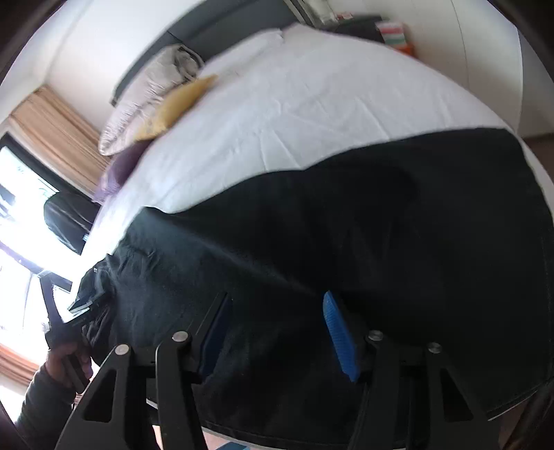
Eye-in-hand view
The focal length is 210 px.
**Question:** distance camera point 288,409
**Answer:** 105 millimetres

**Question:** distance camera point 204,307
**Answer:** 174 millimetres

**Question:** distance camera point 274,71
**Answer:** 445 millimetres

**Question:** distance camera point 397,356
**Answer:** 60 millimetres

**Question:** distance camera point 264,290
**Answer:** 152 millimetres

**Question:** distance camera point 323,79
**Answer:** 278 millimetres

